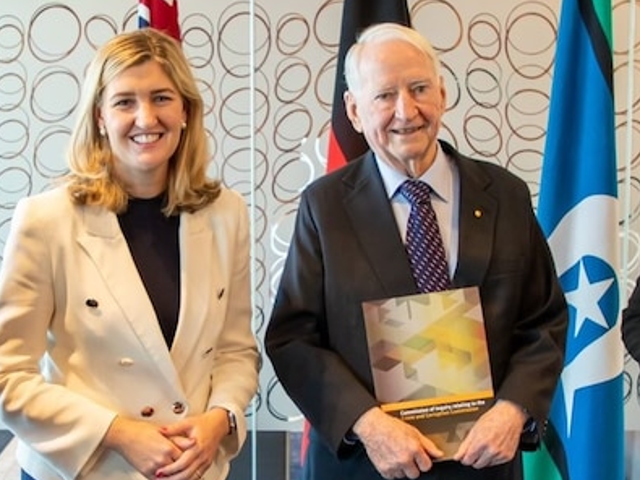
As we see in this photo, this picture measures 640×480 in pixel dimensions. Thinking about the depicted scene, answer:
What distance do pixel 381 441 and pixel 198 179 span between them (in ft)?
2.07

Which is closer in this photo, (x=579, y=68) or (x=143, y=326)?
(x=143, y=326)

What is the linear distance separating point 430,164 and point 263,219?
1.16 m

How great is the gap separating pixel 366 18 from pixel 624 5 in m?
0.94

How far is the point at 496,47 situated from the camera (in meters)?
3.18

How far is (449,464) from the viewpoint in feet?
6.50

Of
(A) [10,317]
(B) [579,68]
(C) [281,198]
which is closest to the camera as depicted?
(A) [10,317]

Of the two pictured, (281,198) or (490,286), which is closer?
(490,286)

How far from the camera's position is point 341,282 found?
2.02 metres

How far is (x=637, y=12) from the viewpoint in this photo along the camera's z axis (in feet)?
10.5

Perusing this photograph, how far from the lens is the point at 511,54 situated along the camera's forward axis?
3.18m

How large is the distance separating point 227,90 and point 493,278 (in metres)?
1.38

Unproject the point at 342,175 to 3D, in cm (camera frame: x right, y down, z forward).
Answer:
(5, -13, 214)

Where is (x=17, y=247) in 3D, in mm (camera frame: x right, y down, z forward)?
(-568, 13, 1896)

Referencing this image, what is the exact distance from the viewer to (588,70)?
8.75 ft

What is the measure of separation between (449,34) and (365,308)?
1.44m

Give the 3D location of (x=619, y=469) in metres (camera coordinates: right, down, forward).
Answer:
(0.77, 0.59, 2.64)

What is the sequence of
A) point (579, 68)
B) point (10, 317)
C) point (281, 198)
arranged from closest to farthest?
point (10, 317) → point (579, 68) → point (281, 198)

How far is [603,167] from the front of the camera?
2645mm

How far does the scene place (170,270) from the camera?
2004mm

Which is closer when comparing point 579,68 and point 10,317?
point 10,317

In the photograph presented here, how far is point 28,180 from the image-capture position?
123 inches

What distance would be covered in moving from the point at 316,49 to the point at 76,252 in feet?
4.71
